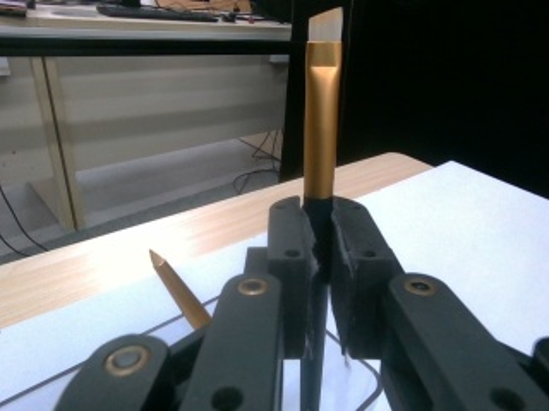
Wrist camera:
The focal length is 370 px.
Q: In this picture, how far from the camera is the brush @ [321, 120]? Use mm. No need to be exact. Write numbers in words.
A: Ninety-three millimetres.
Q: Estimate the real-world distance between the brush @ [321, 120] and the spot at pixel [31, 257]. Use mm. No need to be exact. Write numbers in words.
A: Three hundred thirty-two millimetres.
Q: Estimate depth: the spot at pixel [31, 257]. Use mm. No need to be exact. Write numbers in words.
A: Three hundred twenty-eight millimetres.
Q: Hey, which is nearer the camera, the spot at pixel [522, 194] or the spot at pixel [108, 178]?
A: The spot at pixel [522, 194].
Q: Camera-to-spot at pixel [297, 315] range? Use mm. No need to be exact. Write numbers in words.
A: Eighty millimetres.
